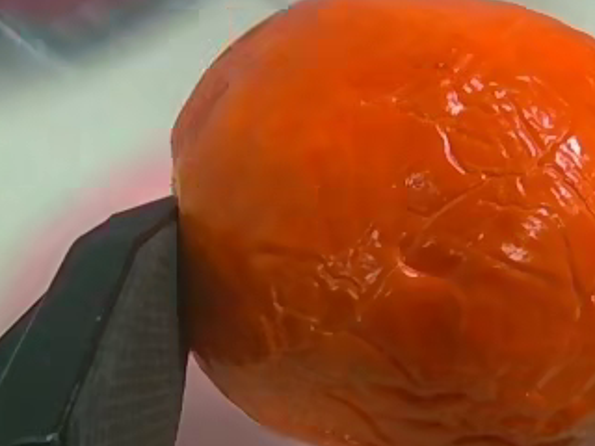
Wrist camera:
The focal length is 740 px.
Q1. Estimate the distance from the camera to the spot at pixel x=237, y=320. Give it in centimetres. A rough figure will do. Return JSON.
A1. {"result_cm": 8}

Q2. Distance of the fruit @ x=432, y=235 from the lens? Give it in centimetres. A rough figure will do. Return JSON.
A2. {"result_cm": 7}

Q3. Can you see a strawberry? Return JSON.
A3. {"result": false}

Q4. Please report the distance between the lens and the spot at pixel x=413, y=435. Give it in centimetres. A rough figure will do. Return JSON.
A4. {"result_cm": 8}

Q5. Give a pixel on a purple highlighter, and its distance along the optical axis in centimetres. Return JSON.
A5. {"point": null, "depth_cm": null}

